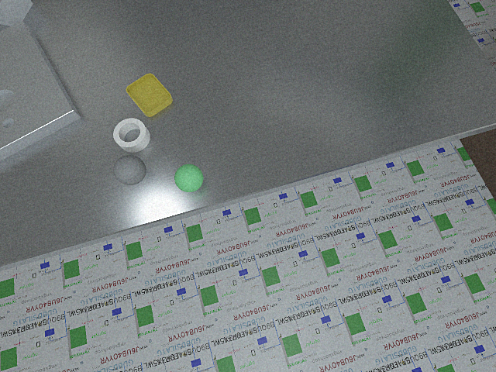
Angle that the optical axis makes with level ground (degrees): 73°
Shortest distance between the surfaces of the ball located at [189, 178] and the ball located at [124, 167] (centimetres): 4 centimeters
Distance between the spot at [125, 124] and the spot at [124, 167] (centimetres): 9 centimeters
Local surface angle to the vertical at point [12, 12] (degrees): 0°
